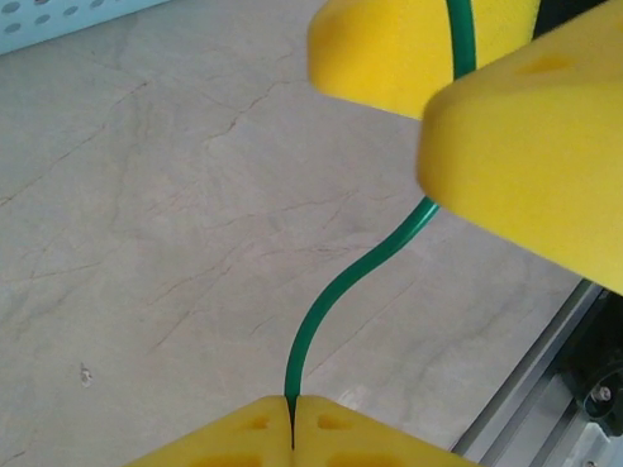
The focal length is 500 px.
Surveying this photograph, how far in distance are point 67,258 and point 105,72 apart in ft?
0.35

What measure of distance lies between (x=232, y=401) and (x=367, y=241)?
12.8cm

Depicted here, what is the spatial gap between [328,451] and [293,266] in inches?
8.50

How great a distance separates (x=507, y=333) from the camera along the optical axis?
0.34 metres

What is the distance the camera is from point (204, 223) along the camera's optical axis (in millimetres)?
268

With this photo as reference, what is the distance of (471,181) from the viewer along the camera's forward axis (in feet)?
0.20

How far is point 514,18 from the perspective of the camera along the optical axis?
0.383 ft

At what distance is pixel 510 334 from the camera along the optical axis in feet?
1.14

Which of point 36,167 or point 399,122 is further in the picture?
point 399,122

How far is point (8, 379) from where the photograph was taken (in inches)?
8.16

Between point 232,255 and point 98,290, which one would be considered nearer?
point 98,290

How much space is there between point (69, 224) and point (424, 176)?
0.22 metres

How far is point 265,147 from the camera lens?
29.9 centimetres

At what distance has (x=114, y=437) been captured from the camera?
0.22 metres

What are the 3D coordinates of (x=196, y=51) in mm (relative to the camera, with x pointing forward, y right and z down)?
(295, -69, -109)

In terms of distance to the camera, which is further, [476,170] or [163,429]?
[163,429]

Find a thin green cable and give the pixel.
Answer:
(328, 299)

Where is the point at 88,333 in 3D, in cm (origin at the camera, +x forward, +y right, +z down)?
(22.7, -10.4, 4.7)
